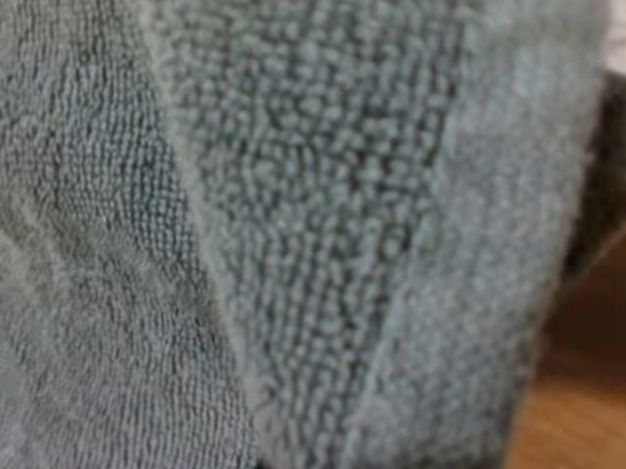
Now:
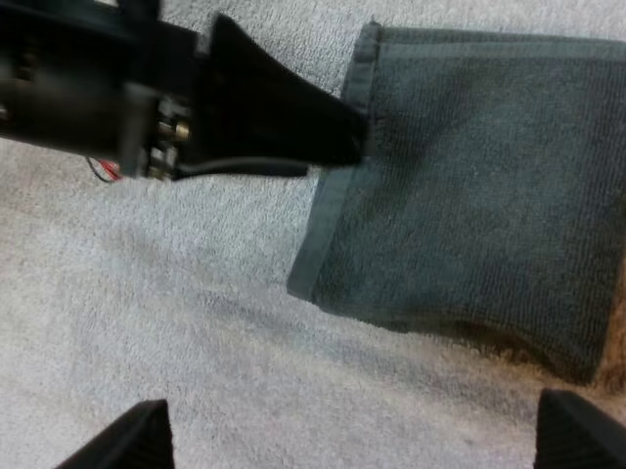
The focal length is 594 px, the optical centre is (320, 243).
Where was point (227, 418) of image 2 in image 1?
out of view
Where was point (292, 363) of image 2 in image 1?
out of view
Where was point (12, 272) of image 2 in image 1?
out of view
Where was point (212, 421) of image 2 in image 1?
out of view
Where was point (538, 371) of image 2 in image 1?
out of view
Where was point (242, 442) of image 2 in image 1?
out of view
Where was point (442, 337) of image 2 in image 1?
out of view
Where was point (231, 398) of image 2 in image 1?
out of view
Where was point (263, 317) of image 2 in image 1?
out of view
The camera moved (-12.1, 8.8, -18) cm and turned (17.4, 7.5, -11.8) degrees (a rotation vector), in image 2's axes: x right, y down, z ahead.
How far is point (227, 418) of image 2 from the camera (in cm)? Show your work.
Same point in image 1: out of view, so can't triangulate
Depth by eye ≈ 35.4 cm
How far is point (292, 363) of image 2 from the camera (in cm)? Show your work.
Same point in image 1: out of view, so can't triangulate
Depth by eye ≈ 34.0 cm
